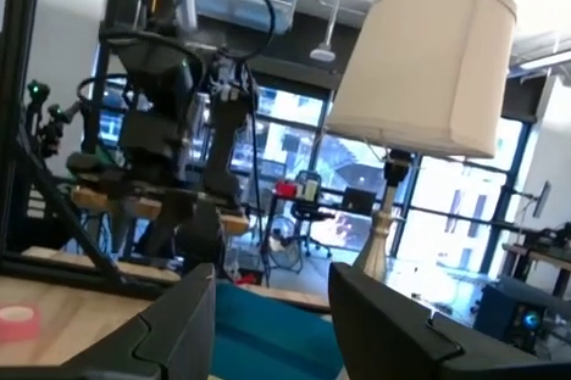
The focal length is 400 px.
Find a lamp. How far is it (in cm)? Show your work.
Location: (422, 84)
Opposite edges: (327, 121), (494, 147)
Span in pixels = √((494 - 327)² + (147 - 121)²) = 169 px
Physical span ≈ 22.6 cm
Distance = focal length × physical span / span in pixels = 400 × 22.6 / 169 = 53.5 cm
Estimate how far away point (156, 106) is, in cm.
40.3
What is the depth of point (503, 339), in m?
3.012
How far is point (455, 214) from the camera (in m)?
4.384
